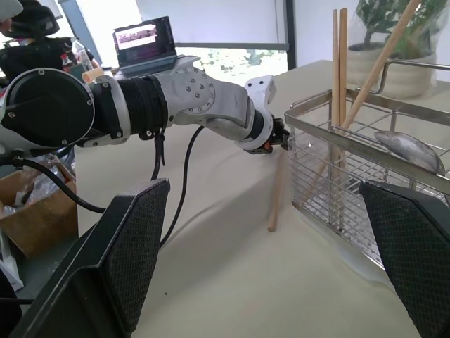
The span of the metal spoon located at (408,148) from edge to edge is 1.6 cm.
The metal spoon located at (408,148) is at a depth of 18.6 cm.
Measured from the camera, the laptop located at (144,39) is 134.8 cm away.
